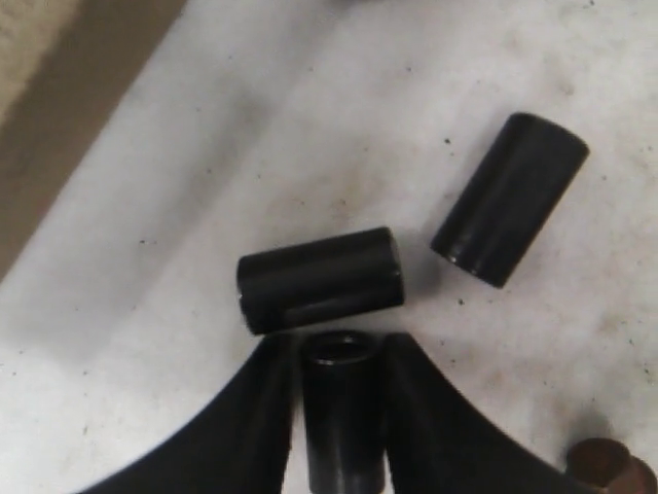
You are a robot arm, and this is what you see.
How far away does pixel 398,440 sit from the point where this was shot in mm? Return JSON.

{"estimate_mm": 99}

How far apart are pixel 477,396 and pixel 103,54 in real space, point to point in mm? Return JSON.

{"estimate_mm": 114}

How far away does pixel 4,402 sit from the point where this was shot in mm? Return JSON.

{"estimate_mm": 131}

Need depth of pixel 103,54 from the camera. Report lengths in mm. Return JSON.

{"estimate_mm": 93}

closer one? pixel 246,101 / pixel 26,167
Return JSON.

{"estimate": "pixel 26,167"}

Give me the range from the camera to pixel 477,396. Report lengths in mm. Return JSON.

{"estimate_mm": 130}

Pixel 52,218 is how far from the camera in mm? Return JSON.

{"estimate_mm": 123}

